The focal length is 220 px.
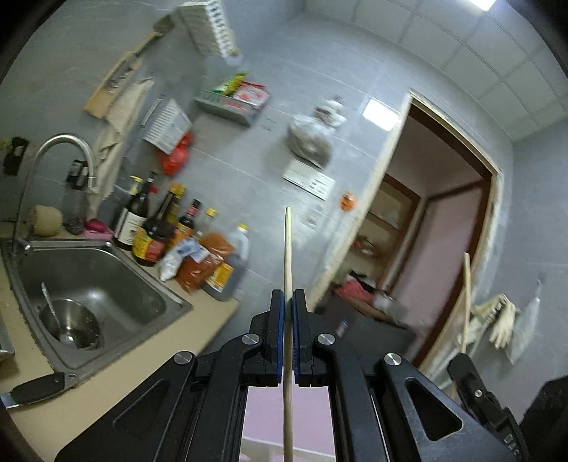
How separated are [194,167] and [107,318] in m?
0.620

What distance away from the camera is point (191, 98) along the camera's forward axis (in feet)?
2.131

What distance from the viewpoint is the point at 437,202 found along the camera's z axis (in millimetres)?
1657

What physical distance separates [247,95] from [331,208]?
533mm

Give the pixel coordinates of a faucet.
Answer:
[69, 138]

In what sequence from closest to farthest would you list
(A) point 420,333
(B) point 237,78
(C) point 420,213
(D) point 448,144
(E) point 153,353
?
(E) point 153,353 < (B) point 237,78 < (D) point 448,144 < (A) point 420,333 < (C) point 420,213

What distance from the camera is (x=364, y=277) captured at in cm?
201.3

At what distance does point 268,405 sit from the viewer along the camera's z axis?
0.306 m

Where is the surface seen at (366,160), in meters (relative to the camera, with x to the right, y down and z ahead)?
(0.312, -0.305, 0.761)

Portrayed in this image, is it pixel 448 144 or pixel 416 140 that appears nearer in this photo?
pixel 448 144

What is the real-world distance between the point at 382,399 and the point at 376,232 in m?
2.245

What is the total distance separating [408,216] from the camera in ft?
6.515

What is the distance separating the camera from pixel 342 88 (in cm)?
76.2

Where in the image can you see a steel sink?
(89,295)

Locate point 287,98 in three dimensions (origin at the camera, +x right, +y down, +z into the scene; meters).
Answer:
(0.011, -0.579, 0.765)

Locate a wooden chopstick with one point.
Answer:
(288, 256)

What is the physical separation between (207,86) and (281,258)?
751 mm

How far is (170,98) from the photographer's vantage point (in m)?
0.551

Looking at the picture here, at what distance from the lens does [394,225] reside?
2044mm

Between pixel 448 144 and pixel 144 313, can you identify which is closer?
pixel 144 313
